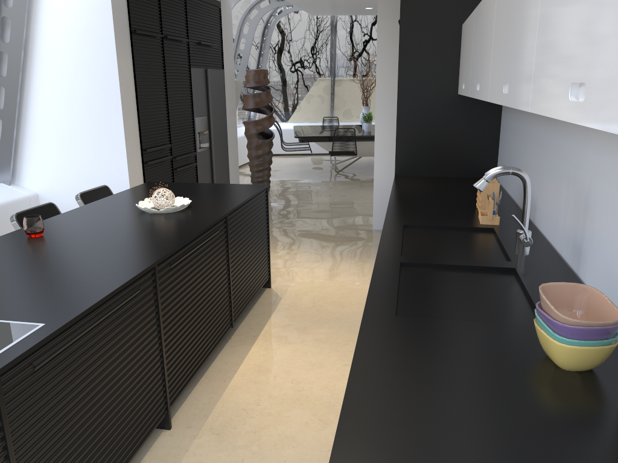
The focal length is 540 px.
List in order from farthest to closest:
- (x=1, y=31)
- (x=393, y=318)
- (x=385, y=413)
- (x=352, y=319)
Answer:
(x=1, y=31) → (x=352, y=319) → (x=393, y=318) → (x=385, y=413)

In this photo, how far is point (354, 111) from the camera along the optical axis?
499 inches

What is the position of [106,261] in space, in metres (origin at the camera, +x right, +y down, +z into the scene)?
(-0.90, 0.13, 2.37)

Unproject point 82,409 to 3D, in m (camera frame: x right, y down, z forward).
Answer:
(-0.79, 0.63, 1.88)

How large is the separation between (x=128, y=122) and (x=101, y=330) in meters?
3.26

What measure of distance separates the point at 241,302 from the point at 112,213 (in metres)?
1.02

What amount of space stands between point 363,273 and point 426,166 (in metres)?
1.07

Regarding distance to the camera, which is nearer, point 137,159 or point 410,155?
point 410,155

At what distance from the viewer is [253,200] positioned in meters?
3.83

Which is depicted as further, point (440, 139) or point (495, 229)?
point (440, 139)

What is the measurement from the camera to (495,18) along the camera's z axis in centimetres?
235

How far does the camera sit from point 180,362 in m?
2.68

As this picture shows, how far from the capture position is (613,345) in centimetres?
137

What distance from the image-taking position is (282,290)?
433cm

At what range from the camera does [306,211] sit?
7018 millimetres

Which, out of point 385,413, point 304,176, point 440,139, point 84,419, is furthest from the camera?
point 304,176

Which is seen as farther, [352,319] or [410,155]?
[410,155]

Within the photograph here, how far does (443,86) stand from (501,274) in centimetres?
243

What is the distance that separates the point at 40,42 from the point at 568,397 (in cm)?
499

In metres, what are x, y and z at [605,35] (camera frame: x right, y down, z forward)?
(0.53, -0.35, 0.96)

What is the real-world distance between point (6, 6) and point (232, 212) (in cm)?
313

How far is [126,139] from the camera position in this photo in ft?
15.8

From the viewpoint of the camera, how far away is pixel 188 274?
2745 millimetres
